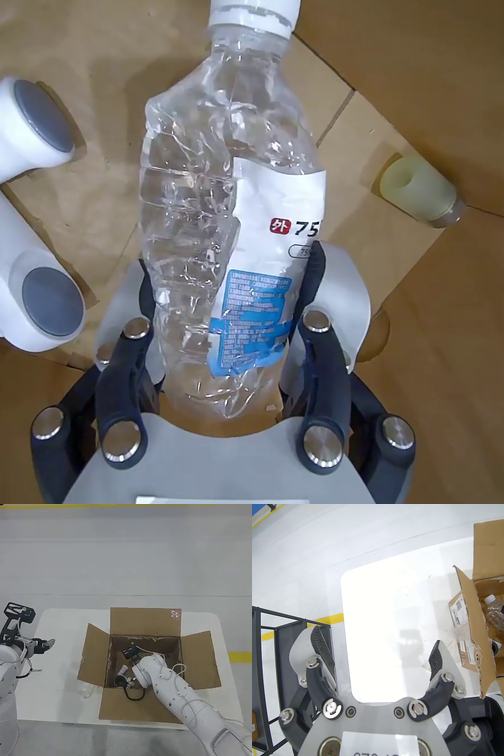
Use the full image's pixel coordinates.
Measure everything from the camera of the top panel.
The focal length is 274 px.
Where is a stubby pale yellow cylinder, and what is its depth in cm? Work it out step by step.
Location: (420, 189)
Edges: (405, 213), (440, 173)
Size in the image = √((440 − 405)² + (213 − 173)²) = 53 px
Physical size ≈ 2.7 cm
Distance from the camera = focal length × physical size ÷ size in the image = 274 × 2.7 ÷ 53 = 14.0 cm
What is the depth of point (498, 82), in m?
0.07
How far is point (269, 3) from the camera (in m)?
0.07
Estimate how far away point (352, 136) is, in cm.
13.9
